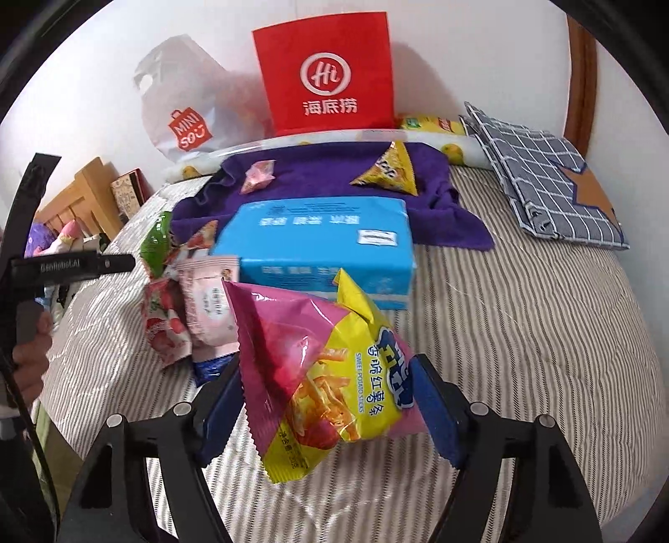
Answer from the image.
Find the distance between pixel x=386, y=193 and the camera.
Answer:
Looks like 0.305 metres.
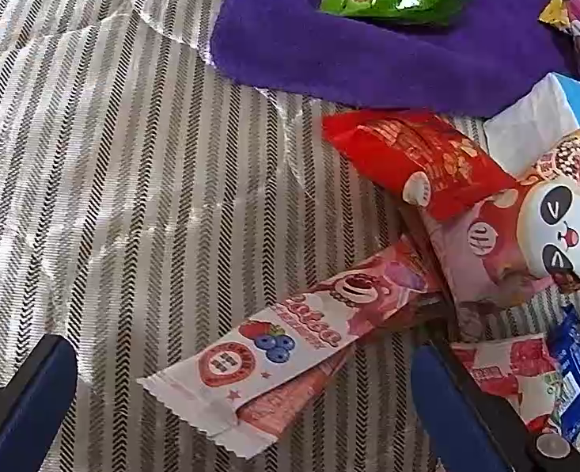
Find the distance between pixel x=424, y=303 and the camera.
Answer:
Looks like 0.163 metres.
